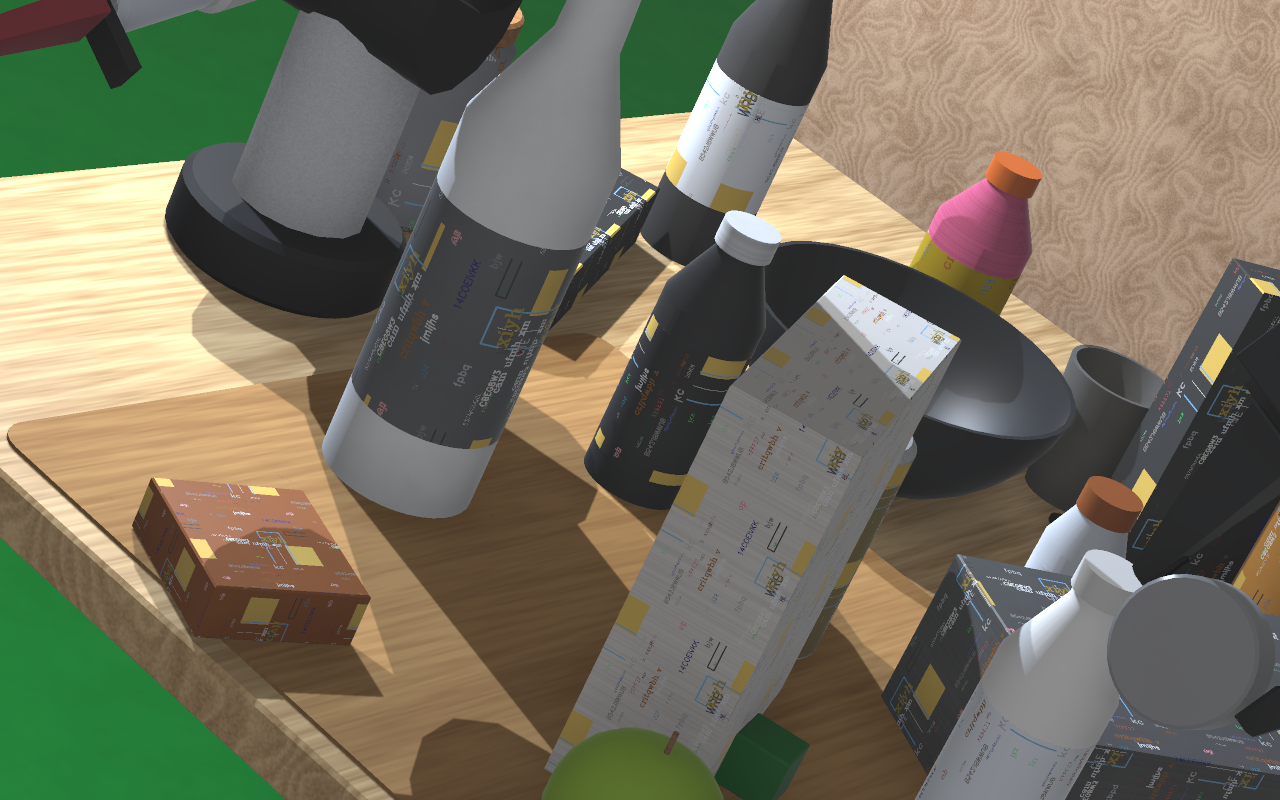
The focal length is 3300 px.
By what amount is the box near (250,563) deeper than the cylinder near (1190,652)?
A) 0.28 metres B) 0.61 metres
A
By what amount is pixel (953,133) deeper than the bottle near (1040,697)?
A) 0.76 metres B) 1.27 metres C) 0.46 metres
A
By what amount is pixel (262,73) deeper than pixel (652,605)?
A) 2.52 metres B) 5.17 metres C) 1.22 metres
A
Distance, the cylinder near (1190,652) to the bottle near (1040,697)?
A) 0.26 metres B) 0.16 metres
A
